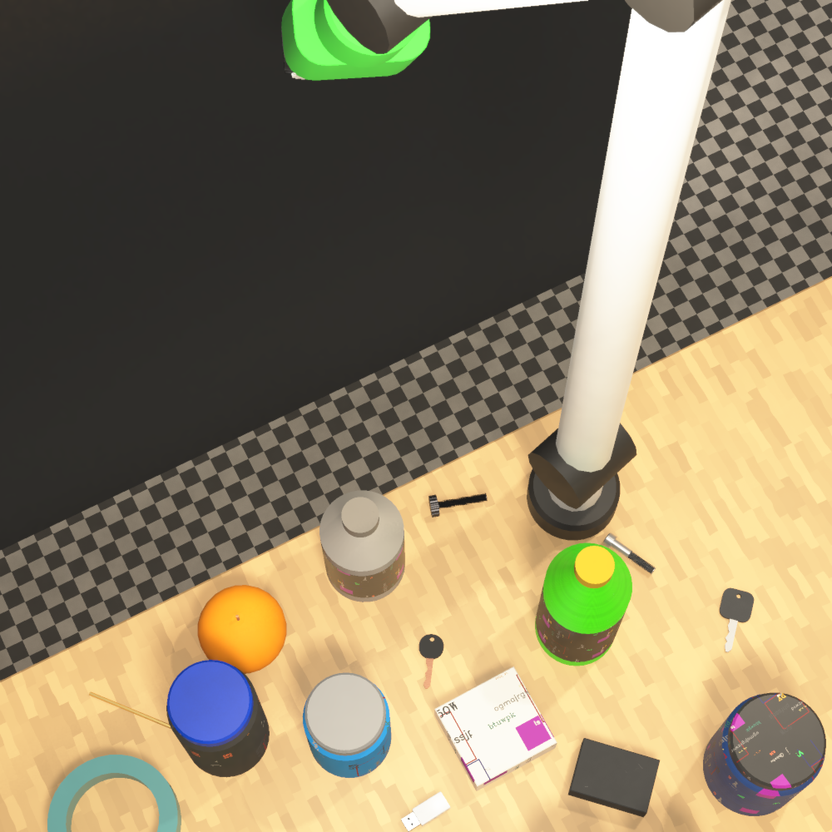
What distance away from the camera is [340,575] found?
59.79 inches

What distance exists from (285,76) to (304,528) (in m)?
0.797

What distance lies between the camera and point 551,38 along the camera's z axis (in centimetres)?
179.7

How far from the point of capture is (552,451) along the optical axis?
147.8cm

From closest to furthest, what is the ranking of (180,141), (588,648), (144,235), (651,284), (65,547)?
1. (651,284)
2. (588,648)
3. (180,141)
4. (144,235)
5. (65,547)

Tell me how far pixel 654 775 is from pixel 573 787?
0.220 feet

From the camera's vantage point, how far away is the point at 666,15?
84.6cm

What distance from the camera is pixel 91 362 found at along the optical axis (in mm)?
1937

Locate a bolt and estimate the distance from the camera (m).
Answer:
[453,502], 1.599 m

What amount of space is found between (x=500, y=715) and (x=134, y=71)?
2.001ft

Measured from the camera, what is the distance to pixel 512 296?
2.356m

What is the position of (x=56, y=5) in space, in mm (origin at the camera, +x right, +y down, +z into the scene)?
(-270, -308, 1376)

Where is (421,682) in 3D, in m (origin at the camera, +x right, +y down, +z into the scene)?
(0.005, 0.226, 1.555)

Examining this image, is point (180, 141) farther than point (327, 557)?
Yes

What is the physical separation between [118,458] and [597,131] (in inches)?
27.16

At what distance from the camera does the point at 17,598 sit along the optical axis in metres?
2.256

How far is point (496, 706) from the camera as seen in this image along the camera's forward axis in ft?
4.990

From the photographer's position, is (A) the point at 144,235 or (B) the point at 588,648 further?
(A) the point at 144,235
